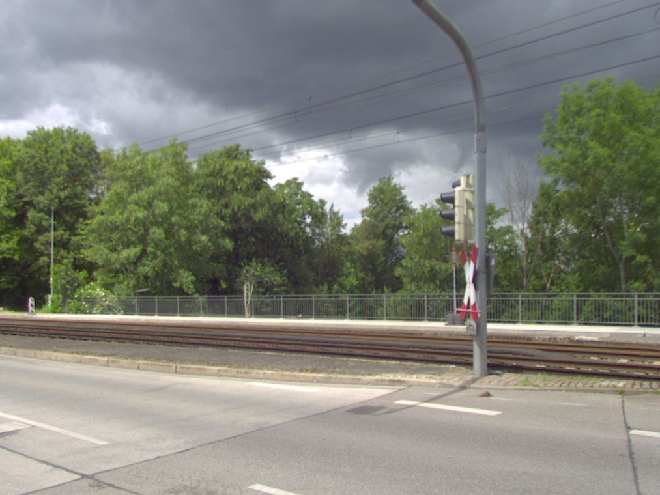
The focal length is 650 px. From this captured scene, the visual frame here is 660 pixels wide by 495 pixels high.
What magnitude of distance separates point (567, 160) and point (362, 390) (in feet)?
62.1

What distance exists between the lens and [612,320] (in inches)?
1071

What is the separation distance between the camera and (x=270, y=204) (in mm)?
54572

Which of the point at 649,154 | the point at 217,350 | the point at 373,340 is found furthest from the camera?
the point at 649,154

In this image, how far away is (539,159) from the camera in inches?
1129

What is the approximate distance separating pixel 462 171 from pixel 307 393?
173 inches

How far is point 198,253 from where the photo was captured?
160 ft

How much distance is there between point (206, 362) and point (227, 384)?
225cm

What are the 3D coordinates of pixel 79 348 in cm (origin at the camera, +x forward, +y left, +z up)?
(1738, 690, -269)

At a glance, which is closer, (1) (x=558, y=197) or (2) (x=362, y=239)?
(1) (x=558, y=197)

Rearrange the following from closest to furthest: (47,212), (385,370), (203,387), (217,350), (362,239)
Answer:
(203,387)
(385,370)
(217,350)
(47,212)
(362,239)

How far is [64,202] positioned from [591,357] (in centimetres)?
5383

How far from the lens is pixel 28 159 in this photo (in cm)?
5803

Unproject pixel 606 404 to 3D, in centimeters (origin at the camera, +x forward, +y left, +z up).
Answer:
(848, -352, -196)

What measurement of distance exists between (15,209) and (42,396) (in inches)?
2104

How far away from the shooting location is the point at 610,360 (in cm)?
1357

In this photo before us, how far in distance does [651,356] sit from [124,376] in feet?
35.7

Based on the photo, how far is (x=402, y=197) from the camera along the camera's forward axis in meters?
75.0

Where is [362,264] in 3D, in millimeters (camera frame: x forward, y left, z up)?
(72835, -3547, -1812)

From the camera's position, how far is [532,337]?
17812mm

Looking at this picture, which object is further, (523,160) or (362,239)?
(362,239)

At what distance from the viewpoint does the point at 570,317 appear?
93.9 feet

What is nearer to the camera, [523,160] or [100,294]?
[523,160]
